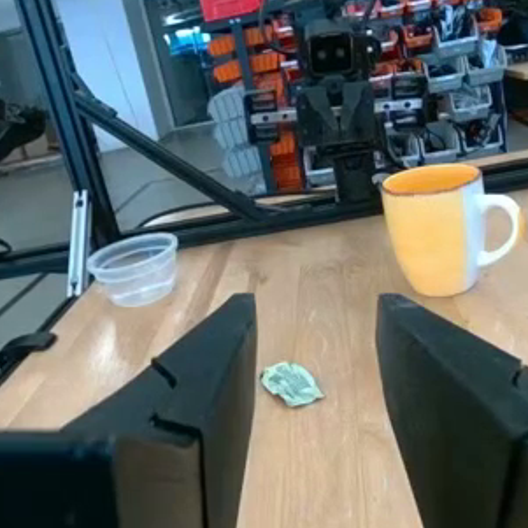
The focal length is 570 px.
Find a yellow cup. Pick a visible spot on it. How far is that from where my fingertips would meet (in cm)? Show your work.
Where the fingertips would meet: at (315, 316), depth ≈ 10.9 cm
Yellow cup: at (437, 199), depth ≈ 46.1 cm
Forward = object depth - fingertip depth = 46.1 - 10.9 = 35.2 cm
Right of the fingertips ≈ 13.4 cm
Down from the fingertips ≈ -3.6 cm
Total distance = √(forward² + right² + down²) = √(35.2² + 13.4² + (-3.6)²) = 37.8 cm
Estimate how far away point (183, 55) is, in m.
5.450
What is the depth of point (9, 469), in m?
0.035
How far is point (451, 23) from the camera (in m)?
2.237
